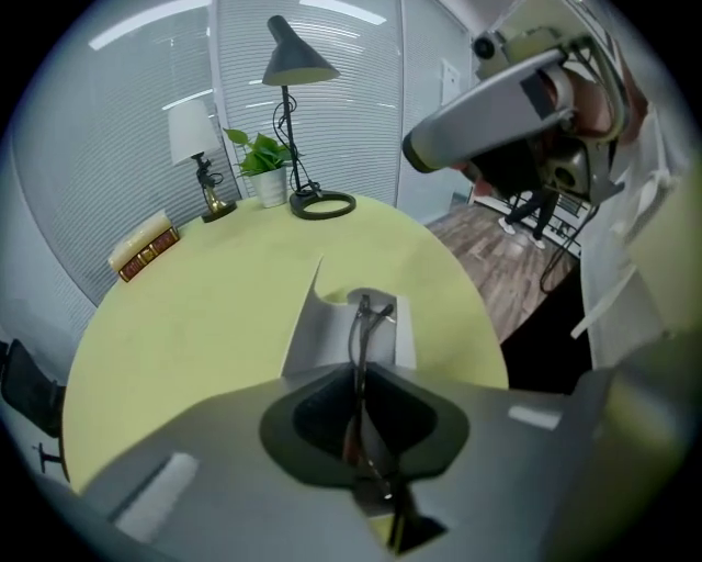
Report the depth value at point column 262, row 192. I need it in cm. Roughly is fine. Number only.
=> 38
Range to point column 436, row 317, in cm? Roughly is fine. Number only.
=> 16
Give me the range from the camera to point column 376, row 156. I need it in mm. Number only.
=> 937
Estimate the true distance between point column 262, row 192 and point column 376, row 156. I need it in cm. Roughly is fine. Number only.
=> 89
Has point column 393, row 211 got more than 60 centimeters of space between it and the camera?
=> No.
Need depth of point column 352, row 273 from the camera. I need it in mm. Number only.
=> 209
